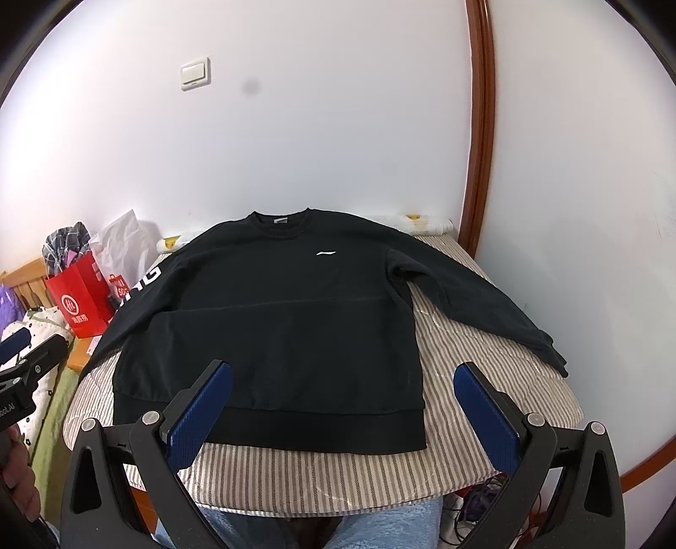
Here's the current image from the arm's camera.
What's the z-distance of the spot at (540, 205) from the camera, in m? About 0.461 m
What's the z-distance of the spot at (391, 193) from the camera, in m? About 0.757 m
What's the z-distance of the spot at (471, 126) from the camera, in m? About 0.616 m
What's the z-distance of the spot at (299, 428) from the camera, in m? About 0.290 m
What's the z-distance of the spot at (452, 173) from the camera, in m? About 0.723 m
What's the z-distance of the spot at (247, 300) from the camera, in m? About 0.491 m
